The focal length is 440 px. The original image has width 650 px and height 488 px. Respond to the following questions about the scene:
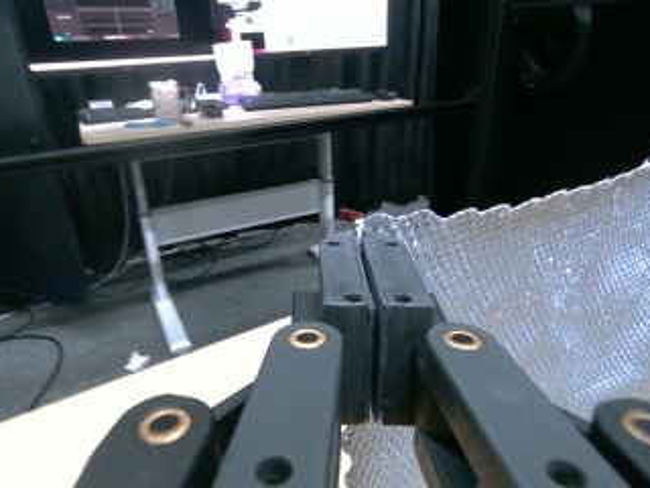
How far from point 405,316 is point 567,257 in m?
0.116

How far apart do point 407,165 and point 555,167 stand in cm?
122.5

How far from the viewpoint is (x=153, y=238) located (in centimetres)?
157.6

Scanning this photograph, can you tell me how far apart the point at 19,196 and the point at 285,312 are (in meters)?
0.966

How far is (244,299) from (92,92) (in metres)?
0.976

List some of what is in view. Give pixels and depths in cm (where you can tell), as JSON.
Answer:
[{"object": "keyboard", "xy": [311, 98], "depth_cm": 140.4}, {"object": "cloth", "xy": [577, 285]}]

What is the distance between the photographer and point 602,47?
1165 mm

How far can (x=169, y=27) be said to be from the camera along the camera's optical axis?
1.404 m

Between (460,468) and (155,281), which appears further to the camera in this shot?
(155,281)

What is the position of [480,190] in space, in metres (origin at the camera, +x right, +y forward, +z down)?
(0.517, 1.483, -0.180)

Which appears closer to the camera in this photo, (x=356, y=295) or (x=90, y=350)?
(x=356, y=295)

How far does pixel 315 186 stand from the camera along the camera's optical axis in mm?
1870

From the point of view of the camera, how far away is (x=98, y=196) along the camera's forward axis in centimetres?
178.3

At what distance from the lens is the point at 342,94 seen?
1479 mm

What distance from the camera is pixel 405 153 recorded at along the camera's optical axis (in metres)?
2.500

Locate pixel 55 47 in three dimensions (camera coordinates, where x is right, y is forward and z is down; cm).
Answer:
(-78.1, 125.3, -56.9)

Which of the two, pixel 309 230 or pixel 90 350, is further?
pixel 309 230

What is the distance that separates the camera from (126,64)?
4.493 feet
